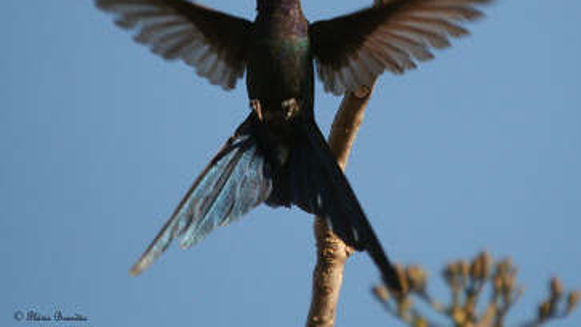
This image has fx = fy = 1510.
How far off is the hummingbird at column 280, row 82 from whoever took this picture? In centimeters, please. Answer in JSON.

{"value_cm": 64.0}

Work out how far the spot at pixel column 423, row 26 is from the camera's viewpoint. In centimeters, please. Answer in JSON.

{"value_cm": 59.3}

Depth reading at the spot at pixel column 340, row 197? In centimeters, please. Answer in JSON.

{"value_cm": 59.6}

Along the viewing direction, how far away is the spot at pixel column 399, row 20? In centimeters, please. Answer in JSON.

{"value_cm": 59.3}

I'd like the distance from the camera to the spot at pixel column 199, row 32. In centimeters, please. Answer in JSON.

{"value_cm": 63.8}

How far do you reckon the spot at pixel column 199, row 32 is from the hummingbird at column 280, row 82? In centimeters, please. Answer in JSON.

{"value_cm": 4.0}

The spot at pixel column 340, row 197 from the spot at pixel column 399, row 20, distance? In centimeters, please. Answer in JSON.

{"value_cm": 7.4}

